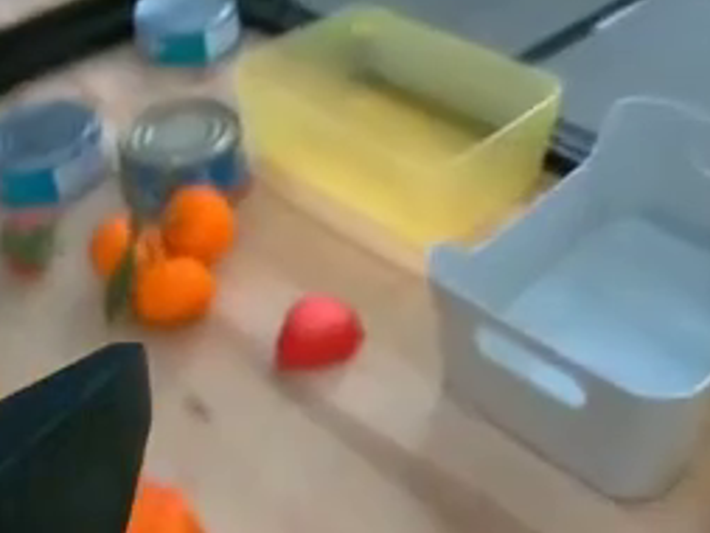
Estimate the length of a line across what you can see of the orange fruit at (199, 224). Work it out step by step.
True size ≈ 4.1 cm
Endpoints: (161, 224), (234, 224)
Apparent size = 234 - 161 = 73 px
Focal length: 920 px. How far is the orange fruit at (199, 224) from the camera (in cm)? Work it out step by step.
Distance from the camera = focal length × true size / apparent size = 920 × 4.1 / 73 = 51.7 cm
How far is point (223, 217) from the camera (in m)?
0.53
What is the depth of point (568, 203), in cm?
50.8
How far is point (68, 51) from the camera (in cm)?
73.8
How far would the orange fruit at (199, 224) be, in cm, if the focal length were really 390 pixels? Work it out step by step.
Distance from the camera = focal length × true size / apparent size = 390 × 4.1 / 73 = 21.9 cm
